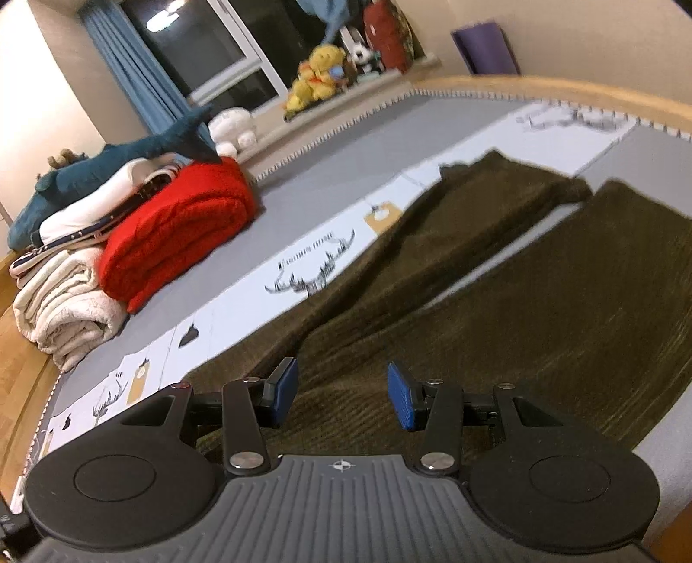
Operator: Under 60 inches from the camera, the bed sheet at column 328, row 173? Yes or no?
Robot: Yes
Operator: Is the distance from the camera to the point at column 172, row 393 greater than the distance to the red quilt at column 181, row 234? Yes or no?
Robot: No
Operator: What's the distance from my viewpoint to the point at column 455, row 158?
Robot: 22.7 inches
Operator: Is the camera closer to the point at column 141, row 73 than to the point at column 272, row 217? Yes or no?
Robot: No
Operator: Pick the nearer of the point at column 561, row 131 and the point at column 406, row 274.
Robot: The point at column 406, row 274
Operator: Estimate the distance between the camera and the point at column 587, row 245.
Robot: 10.6 inches
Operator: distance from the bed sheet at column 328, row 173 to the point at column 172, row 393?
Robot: 35.4 inches
